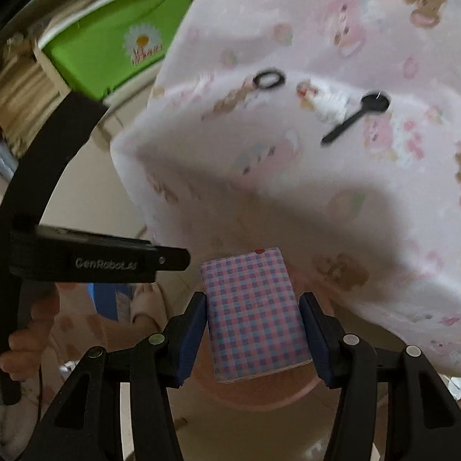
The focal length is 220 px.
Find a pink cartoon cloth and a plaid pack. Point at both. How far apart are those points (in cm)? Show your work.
Pink cartoon cloth: at (413, 218), depth: about 11.6 cm
Plaid pack: at (257, 332), depth: about 10.8 cm
Offset across the image: about 12.1 cm
Depth offset = 11.6 - 10.8 = 0.8 cm
Straight-line distance = sqrt(offset across the image^2 + depth offset^2) = sqrt(12.1^2 + 0.8^2) = 12.1 cm
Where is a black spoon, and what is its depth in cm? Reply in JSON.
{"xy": [378, 102], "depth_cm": 16.3}
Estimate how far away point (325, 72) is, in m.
0.187
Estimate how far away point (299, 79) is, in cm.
20.7
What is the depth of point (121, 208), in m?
0.549
